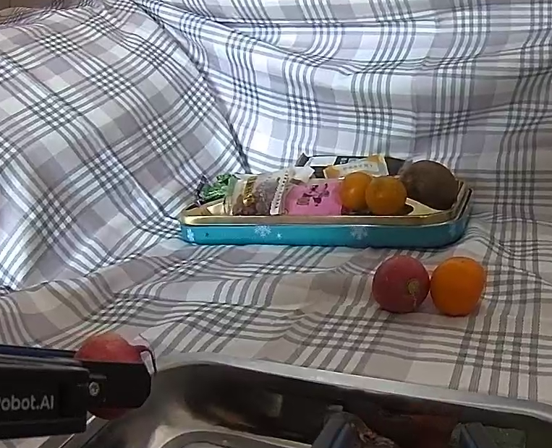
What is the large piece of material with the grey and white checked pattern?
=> A plaid cloth
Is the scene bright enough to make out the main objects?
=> Yes, the scene is well lit and the main objects are easy to make out.
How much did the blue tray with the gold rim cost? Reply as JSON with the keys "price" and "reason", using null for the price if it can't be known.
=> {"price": null, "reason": "The photo doesn't show what the tray cost."}
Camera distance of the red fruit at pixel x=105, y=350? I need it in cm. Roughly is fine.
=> approx. 20 centimeters
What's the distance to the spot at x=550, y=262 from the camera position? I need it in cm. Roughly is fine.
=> approx. 42 centimeters
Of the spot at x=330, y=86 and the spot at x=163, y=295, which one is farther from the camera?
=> the spot at x=330, y=86
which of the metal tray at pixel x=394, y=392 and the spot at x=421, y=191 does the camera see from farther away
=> the spot at x=421, y=191
